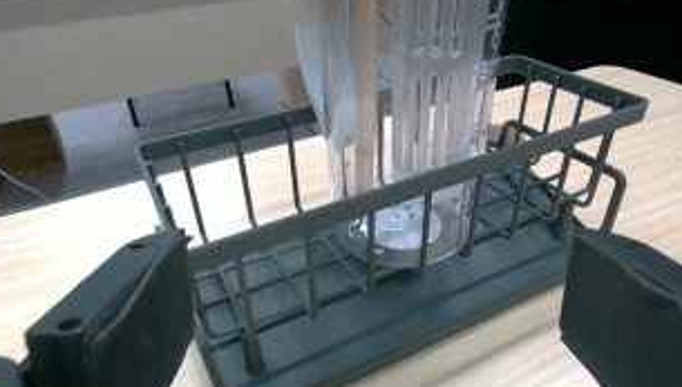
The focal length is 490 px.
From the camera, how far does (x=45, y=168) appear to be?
173.7cm

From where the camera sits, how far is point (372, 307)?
24.4 cm

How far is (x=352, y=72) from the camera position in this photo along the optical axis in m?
0.195

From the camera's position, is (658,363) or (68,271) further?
(68,271)

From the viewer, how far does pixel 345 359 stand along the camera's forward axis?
0.737 ft

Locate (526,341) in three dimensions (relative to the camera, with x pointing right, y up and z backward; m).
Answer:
(0.096, -0.076, -0.246)

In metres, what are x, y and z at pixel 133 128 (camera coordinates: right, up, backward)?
(-0.863, 0.267, -2.024)

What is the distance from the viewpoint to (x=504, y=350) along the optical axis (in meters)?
0.242

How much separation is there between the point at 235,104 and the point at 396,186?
6.978 ft

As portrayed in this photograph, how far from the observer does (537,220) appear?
0.292 meters

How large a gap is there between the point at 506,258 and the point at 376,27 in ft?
0.505

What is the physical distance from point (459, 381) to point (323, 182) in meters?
0.207

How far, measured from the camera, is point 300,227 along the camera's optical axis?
0.171 metres

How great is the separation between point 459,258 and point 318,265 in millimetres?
79

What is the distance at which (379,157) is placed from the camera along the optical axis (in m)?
0.203

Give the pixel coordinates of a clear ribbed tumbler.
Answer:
(403, 97)

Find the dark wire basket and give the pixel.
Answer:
(403, 287)

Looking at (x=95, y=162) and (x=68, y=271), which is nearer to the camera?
(x=68, y=271)

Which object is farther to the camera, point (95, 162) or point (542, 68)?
point (95, 162)
